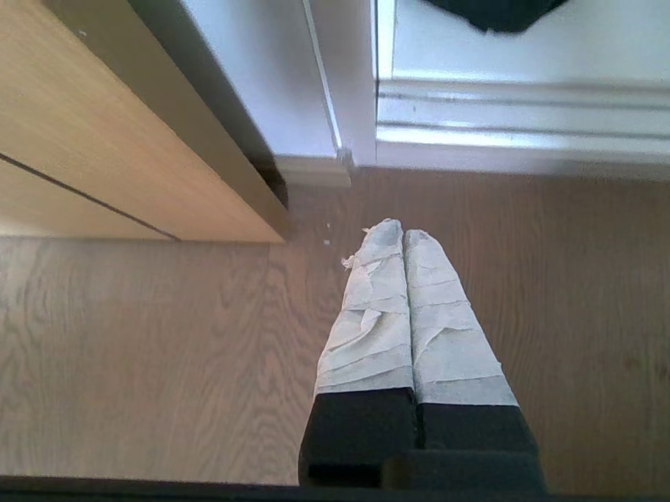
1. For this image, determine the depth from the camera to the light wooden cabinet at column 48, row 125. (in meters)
0.298 meters.
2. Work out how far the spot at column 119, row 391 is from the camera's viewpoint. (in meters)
0.653 meters.
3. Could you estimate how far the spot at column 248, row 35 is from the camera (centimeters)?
37.7 centimeters.
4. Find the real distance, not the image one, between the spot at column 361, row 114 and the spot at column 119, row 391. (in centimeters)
50.7 centimeters.
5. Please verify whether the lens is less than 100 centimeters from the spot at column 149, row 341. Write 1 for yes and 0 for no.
1
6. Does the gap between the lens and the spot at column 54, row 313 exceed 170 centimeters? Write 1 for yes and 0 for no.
0
